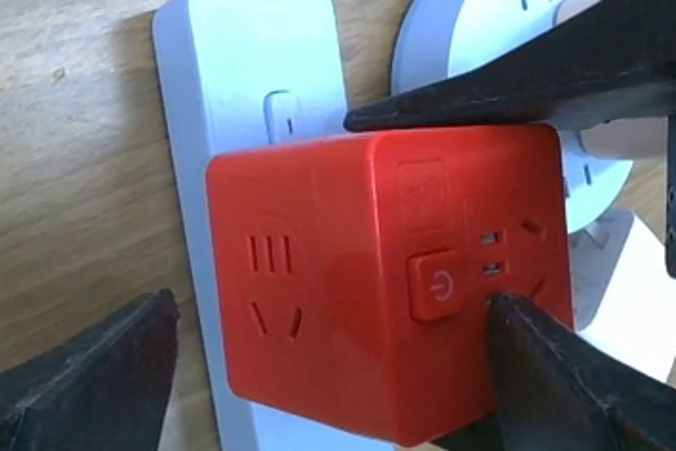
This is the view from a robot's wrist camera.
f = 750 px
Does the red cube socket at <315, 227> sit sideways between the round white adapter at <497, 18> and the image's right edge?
no
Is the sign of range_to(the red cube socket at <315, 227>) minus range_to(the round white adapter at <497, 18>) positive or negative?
negative
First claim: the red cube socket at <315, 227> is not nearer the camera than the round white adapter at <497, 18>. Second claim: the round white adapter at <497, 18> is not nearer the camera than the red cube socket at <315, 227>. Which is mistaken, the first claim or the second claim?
the first claim
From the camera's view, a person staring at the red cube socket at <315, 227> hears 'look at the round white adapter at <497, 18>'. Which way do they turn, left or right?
right
